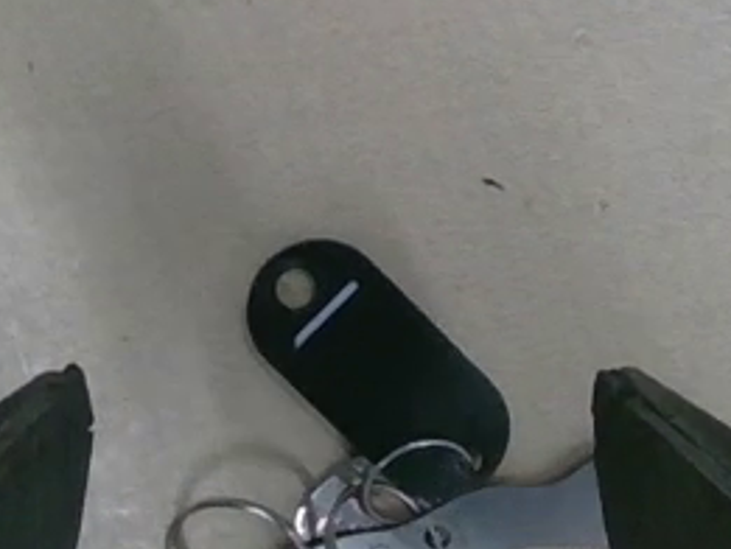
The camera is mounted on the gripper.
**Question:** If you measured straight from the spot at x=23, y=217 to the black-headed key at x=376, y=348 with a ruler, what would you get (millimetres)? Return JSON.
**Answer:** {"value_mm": 58}

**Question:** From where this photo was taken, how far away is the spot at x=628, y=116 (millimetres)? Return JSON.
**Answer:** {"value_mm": 186}

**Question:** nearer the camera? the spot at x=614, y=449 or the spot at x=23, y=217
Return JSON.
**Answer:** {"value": "spot at x=614, y=449"}

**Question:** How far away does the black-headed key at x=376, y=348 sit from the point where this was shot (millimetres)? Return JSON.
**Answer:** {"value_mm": 193}

